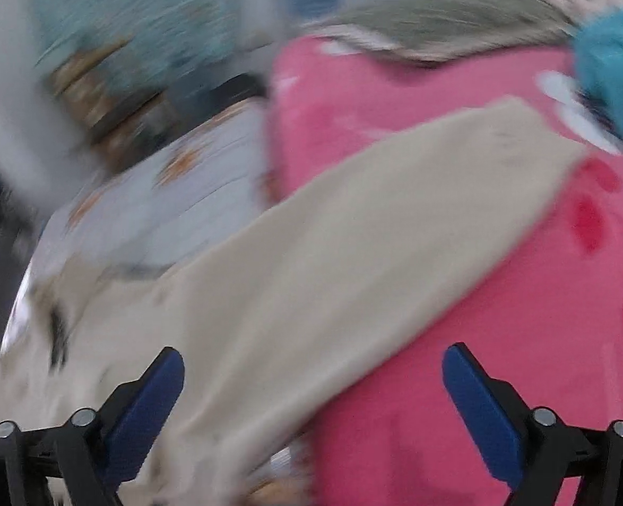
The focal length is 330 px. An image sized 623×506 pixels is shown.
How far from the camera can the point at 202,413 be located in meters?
0.210

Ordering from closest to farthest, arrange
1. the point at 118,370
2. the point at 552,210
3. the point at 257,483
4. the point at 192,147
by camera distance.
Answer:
the point at 257,483
the point at 552,210
the point at 118,370
the point at 192,147

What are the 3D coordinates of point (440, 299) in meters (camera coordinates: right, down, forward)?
(0.080, 0.029, 0.192)

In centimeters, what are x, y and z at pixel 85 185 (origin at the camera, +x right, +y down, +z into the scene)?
(-126.0, -38.3, 148.8)

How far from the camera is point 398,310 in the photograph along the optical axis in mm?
195

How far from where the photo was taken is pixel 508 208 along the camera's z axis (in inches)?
8.17

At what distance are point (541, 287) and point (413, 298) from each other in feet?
0.292

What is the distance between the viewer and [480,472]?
0.425 feet

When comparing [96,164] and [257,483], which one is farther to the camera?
[96,164]

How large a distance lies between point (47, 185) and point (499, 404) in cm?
202.6

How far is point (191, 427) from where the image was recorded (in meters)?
0.202

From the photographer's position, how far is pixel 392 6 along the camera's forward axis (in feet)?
1.347

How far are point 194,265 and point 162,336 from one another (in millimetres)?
74

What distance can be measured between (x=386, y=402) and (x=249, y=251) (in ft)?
0.513

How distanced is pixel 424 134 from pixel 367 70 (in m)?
0.220

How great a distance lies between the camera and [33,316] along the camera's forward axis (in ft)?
1.096

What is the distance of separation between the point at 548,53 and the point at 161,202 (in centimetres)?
68.7

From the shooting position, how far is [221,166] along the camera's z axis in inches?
16.54

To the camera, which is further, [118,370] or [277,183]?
[277,183]

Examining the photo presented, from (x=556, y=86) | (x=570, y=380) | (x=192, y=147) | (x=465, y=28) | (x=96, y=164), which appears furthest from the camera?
(x=96, y=164)

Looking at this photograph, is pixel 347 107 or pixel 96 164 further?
pixel 96 164

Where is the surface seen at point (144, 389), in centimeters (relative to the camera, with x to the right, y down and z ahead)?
(-4.7, 3.8, 7.8)

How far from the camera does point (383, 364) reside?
18.7cm
